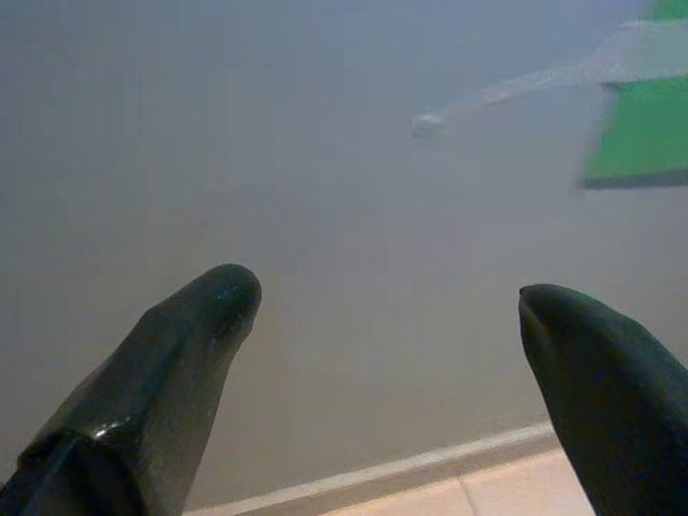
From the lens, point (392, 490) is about 828 millimeters away.
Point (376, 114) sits 365 millimeters from the camera.
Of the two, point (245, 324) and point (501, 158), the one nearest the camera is point (245, 324).
